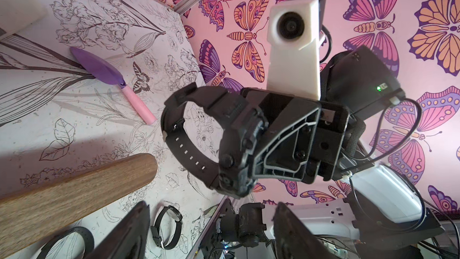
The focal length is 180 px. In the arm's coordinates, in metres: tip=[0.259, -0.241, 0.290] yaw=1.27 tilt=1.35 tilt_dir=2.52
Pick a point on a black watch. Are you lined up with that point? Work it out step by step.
Black watch: pixel (237, 147)
Going straight down, the gripper lands at: (24, 248)
Error right in the picture ≈ -0.005 m (measured parallel to the ground, though from here the point appears right of the landing spot)
Error up in the picture ≈ 0.027 m
Picture right, in the arm's axes = (cos(yaw), sin(yaw)) = (cos(1.27), sin(1.27)) = (0.296, 0.955)
Picture up, in the arm's axes = (-sin(yaw), cos(yaw)) = (-0.955, 0.296)
Move = error right × picture right + error up × picture up = -0.005 × (0.296, 0.955) + 0.027 × (-0.955, 0.296) = (-0.027, 0.003) m
New position = tip + move = (0.259, -0.241) + (-0.027, 0.003) = (0.232, -0.238) m
Length of the move = √((-0.027)² + 0.003²) = 0.027 m
Lined up (within 0.02 m)? 0.027 ≥ 0.02, so no
